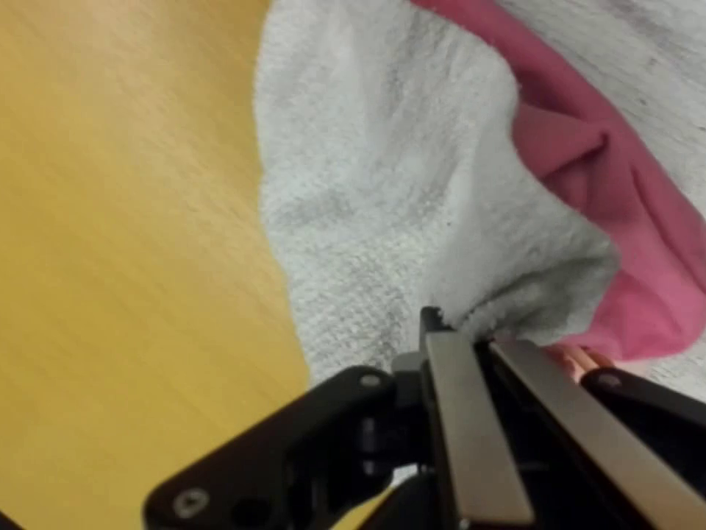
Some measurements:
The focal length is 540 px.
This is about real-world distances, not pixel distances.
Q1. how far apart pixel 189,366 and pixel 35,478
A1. 10.6 inches

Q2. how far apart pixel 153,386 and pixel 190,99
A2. 9.3 inches

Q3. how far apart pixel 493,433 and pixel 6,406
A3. 21.0 inches

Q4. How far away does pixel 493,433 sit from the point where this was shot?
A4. 3.6 inches

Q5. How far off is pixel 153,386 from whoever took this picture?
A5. 16.8 inches

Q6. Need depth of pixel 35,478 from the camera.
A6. 21.1 inches

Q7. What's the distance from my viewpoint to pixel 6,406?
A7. 19.3 inches

